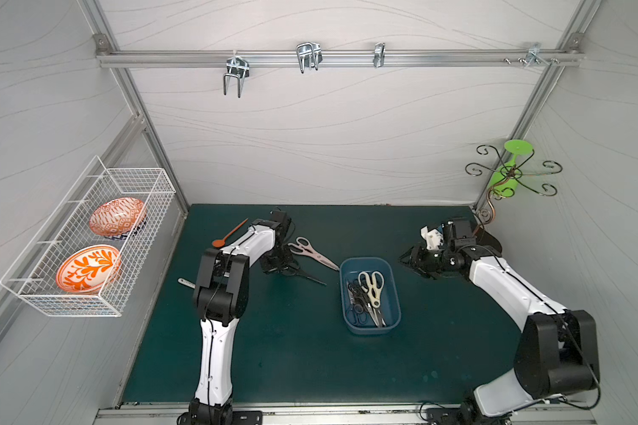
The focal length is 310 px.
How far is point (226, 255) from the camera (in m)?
0.626
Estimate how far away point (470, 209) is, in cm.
123.8
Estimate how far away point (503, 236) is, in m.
1.110
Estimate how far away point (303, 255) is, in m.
1.090
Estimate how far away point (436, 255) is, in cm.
76.9
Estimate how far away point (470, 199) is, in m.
1.271
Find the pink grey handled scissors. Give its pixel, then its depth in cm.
(302, 245), 111.2 cm
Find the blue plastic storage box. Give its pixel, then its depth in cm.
(370, 296), 96.2 cm
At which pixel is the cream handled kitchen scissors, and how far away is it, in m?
(372, 284), 0.982 m
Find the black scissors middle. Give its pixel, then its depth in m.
(292, 268), 1.052 m
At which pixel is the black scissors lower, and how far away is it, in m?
(366, 304), 0.943 m
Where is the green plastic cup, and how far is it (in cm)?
(504, 178), 87.5 cm
